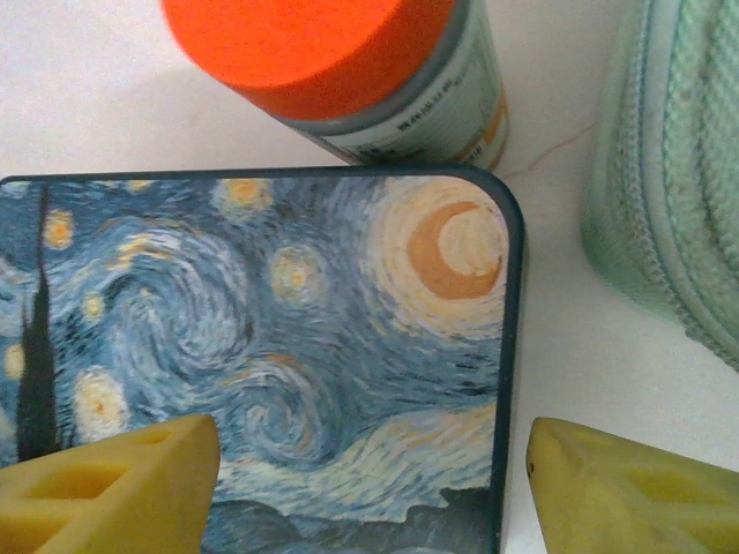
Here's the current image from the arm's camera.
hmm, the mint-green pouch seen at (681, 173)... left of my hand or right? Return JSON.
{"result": "right"}

